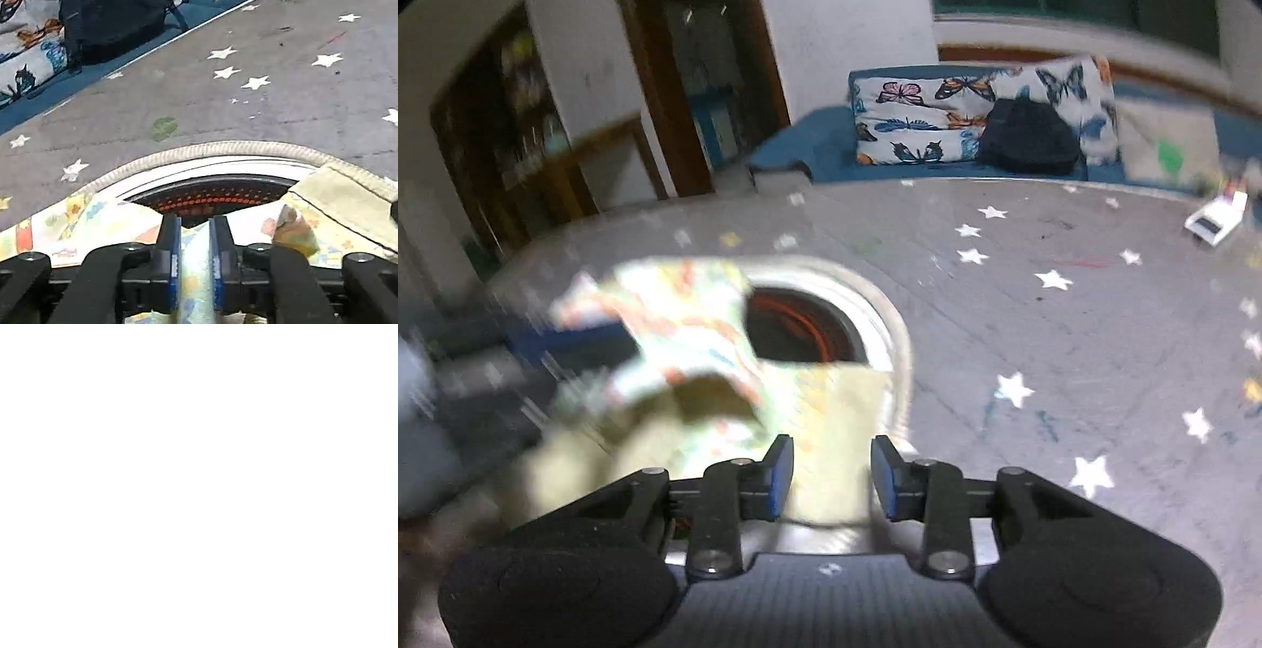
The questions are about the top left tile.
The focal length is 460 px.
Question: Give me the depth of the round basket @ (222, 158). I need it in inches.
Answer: 13.5 in

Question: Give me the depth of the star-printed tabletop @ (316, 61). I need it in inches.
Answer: 16.8 in

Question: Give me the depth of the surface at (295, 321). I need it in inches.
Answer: 2.9 in

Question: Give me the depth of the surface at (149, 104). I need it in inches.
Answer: 17.5 in

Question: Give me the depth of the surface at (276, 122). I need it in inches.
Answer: 14.2 in

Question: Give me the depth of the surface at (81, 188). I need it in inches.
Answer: 14.2 in

